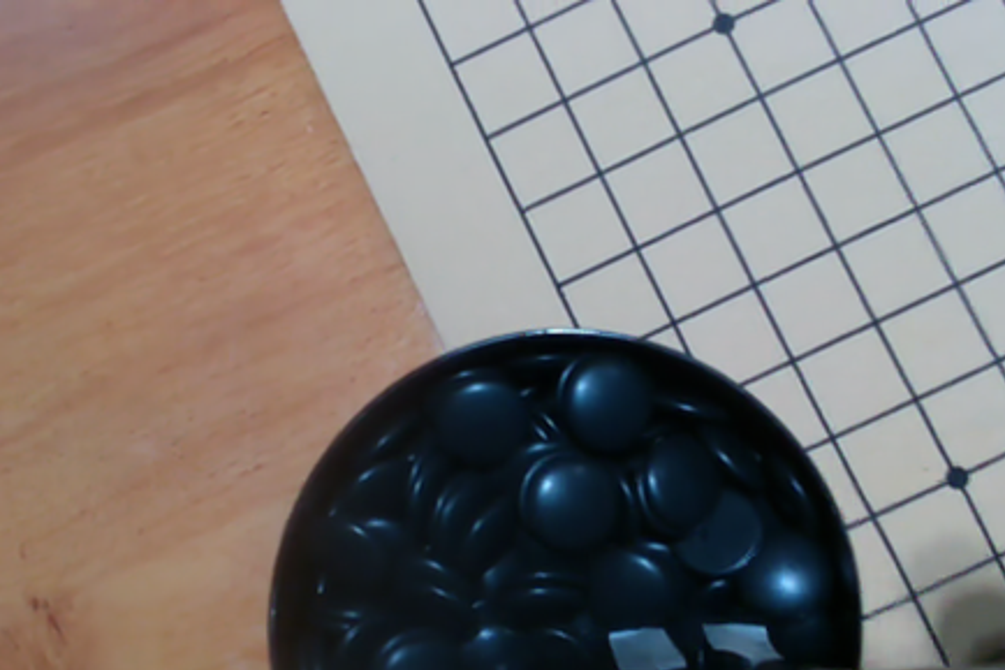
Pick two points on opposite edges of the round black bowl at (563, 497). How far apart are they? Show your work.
Physical size ≈ 12.3 cm
Edges: (273, 586), (822, 482)
Apparent size = √((822 − 273)² + (586 − 482)²) = 559 px
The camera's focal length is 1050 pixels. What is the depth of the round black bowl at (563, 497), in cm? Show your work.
Distance from the camera = focal length × physical size / apparent size = 1050 × 12.3 / 559 = 23.1 cm
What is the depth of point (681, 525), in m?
0.235
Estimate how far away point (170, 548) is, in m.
0.280
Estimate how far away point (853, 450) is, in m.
0.275
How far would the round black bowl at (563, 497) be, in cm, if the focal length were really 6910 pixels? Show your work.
Distance from the camera = focal length × physical size / apparent size = 6910 × 12.3 / 559 = 152.0 cm
